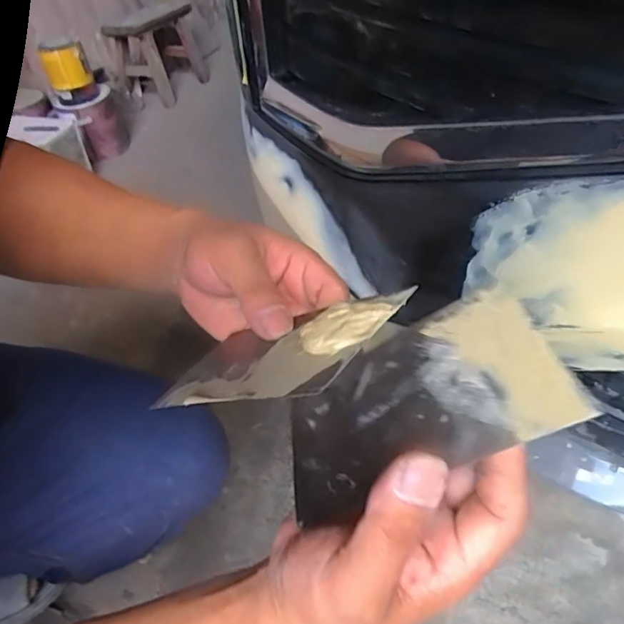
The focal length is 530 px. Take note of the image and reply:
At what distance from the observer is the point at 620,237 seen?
248 mm

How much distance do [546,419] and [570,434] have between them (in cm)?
18.1

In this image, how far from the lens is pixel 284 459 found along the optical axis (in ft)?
2.422

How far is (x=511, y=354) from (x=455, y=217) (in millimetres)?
130

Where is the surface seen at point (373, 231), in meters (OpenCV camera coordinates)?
(0.043, -0.056, 0.371)

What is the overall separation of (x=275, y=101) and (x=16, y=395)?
1.327 ft

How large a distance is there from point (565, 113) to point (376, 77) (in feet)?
0.446

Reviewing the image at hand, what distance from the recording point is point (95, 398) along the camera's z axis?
423 mm

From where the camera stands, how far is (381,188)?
0.375m

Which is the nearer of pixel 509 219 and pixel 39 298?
pixel 509 219

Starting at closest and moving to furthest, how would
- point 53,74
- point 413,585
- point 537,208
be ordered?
point 413,585 < point 537,208 < point 53,74

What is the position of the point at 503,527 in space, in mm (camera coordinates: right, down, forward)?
(74, 84, 204)

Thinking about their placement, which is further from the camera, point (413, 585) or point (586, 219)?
point (586, 219)

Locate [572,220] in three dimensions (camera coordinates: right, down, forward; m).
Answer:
(0.131, -0.046, 0.266)

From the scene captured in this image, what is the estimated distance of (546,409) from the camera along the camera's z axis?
0.190 metres

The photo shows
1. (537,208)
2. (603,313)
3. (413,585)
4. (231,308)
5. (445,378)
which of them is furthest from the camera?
(231,308)

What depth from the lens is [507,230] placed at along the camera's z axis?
0.291m

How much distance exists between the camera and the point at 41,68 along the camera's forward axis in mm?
1321

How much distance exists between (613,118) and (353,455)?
0.200 m

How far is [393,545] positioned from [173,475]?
258 mm

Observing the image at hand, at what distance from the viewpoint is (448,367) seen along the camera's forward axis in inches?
9.02

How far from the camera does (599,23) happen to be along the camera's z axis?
0.230 meters

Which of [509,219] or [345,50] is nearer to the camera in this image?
[509,219]
